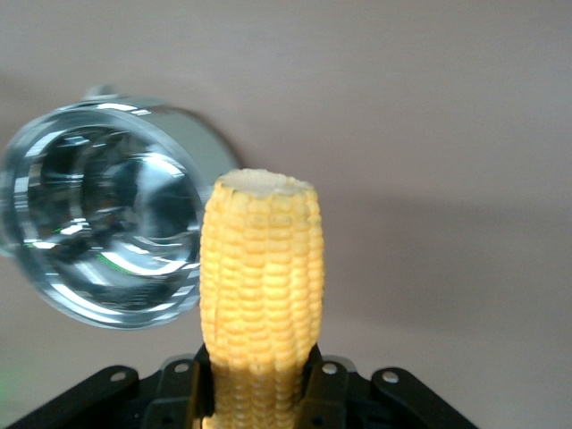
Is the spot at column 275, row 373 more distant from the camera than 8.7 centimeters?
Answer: yes
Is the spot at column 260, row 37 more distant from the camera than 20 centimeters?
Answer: yes
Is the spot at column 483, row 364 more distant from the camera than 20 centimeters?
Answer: yes
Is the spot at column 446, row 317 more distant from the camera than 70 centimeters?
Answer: no
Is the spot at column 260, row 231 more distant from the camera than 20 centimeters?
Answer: no
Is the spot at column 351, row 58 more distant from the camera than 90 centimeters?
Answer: no
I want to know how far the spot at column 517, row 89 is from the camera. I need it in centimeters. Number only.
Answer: 39.0
